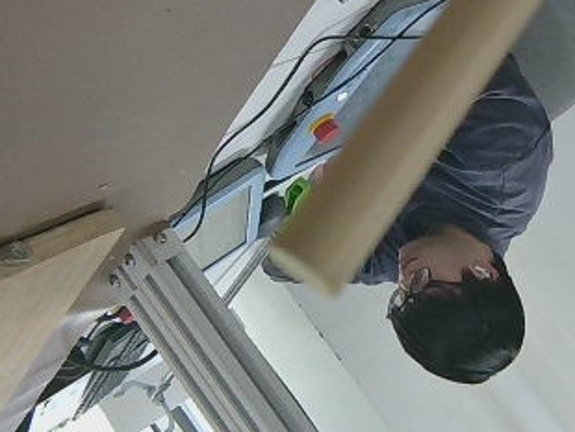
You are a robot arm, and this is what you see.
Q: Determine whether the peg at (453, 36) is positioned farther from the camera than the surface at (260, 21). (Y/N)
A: N
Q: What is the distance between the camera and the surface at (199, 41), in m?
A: I'd say 0.405m.
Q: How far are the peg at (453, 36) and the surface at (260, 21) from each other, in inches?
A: About 13.4in.
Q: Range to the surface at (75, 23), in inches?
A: That's 12.8in.
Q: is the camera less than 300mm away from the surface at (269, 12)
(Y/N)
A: N
